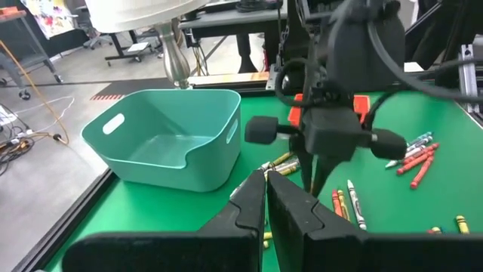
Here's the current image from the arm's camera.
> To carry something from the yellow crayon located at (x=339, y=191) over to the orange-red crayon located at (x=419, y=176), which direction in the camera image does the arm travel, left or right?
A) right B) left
A)
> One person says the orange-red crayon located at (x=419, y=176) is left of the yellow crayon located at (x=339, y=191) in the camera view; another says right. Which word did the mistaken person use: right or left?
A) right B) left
B)
